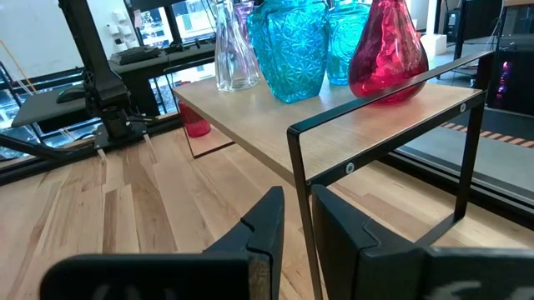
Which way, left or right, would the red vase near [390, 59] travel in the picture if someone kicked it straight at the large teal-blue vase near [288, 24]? Left
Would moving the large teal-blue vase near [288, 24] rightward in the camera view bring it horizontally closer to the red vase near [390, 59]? Yes
